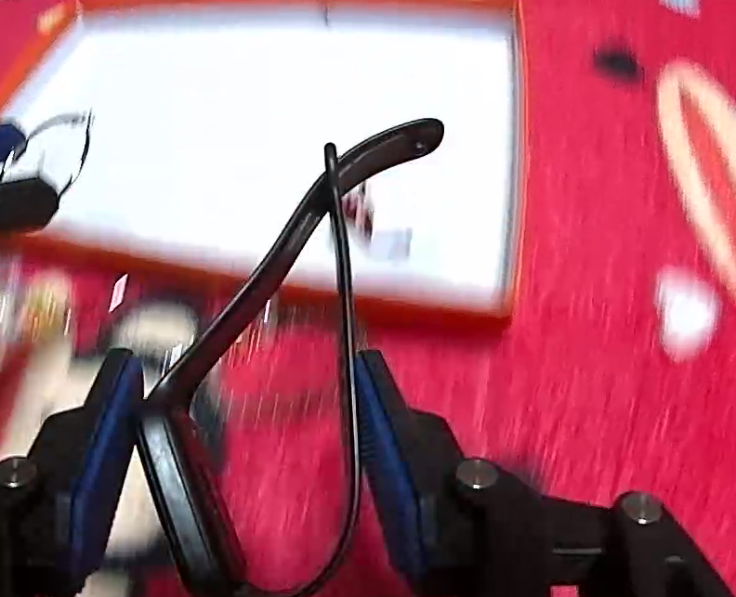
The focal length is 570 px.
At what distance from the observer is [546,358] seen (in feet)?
0.683

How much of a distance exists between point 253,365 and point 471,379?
0.081 metres

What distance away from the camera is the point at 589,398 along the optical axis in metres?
0.199

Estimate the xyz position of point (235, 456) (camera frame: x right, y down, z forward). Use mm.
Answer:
(-45, 57, 193)

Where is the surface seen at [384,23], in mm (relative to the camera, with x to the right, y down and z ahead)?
(14, -157, 303)

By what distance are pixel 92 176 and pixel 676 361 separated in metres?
0.288

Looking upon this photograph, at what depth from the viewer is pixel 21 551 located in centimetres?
6.0

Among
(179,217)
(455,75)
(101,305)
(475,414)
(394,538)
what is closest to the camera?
(394,538)

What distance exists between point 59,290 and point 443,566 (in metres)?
0.225

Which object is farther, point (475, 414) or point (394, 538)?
point (475, 414)

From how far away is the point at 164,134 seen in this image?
0.278 metres

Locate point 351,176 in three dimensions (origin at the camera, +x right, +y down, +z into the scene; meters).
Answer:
(-0.004, -0.032, 0.147)

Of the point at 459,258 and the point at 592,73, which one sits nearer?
the point at 459,258

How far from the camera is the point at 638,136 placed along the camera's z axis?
0.258 metres

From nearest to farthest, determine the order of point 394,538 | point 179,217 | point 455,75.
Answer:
1. point 394,538
2. point 179,217
3. point 455,75

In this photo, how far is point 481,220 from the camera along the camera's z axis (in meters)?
0.236

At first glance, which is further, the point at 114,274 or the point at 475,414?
the point at 114,274

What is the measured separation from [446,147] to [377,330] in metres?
0.096

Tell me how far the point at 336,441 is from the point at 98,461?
0.399ft

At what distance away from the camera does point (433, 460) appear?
88mm

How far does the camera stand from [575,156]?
0.255 meters

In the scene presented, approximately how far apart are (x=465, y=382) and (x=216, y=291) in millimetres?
105

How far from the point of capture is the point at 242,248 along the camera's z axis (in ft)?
0.780
